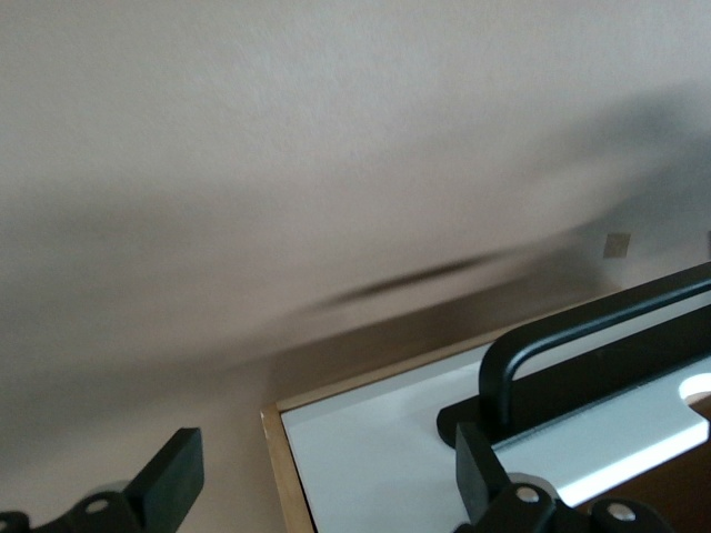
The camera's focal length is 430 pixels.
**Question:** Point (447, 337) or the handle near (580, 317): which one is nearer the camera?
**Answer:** The handle near (580, 317)

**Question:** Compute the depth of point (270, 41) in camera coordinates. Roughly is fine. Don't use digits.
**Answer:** Twenty-five centimetres

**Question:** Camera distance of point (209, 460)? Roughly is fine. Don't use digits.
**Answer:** Thirty centimetres

